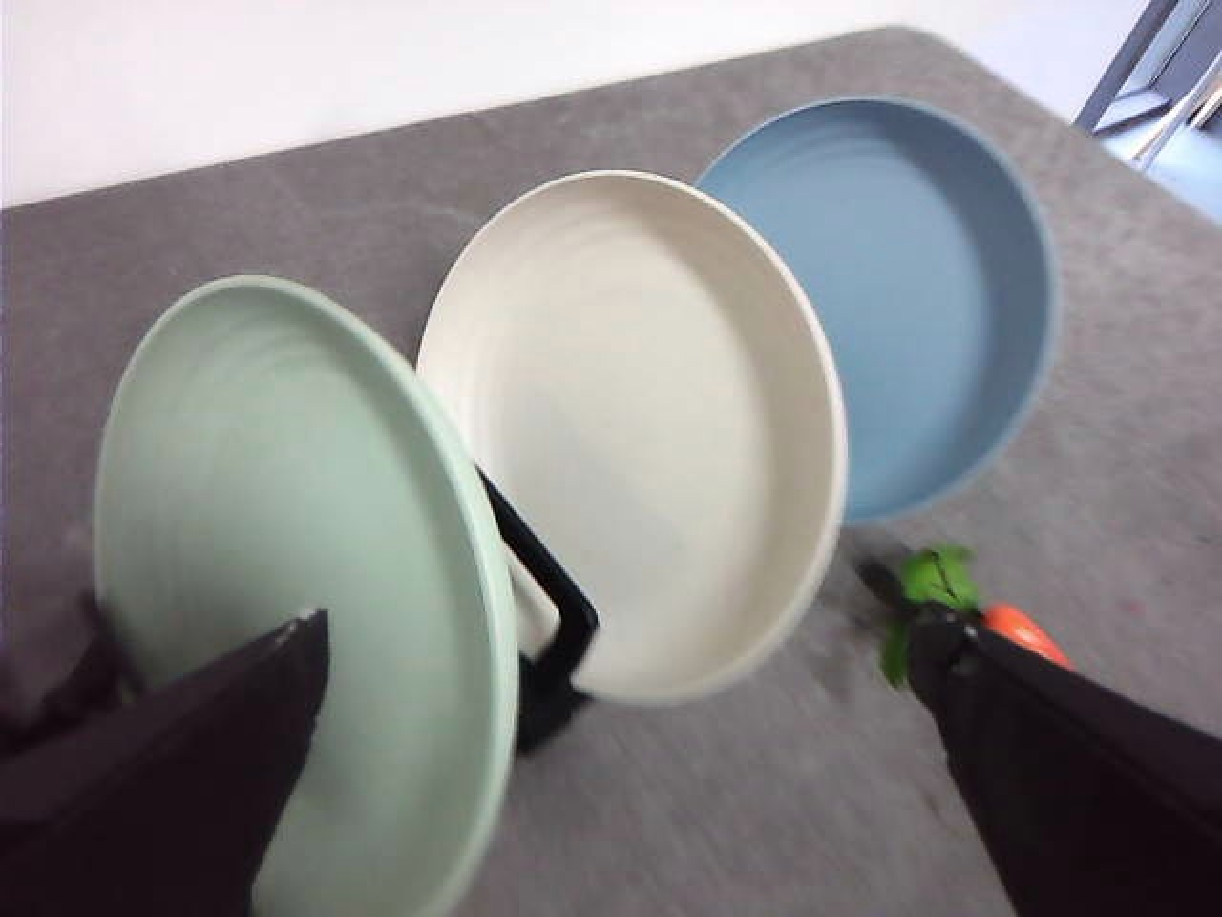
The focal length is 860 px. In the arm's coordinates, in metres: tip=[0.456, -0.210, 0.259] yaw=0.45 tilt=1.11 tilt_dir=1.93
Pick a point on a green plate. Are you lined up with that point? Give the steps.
Green plate: at (281, 472)
Spot straight below the gripper: below the picture
Offset right in the picture: about -0.090 m
Offset up in the picture: about 0.111 m
Picture right, in the arm's axes = (cos(yaw), sin(yaw)) = (cos(0.45), sin(0.45)) = (0.900, 0.435)
Picture up, in the arm's axes = (-sin(yaw), cos(yaw)) = (-0.435, 0.900)
Move = offset right * picture right + offset up * picture up = -0.090 * (0.900, 0.435) + 0.111 * (-0.435, 0.900) = (-0.129, 0.061) m
New position = tip + move = (0.456, -0.210) + (-0.129, 0.061) = (0.327, -0.149) m
Distance to move = sqrt((-0.129)^2 + 0.061^2) = 0.143 m
Lined up (within 0.02 m)? 0.143 >= 0.02, so no
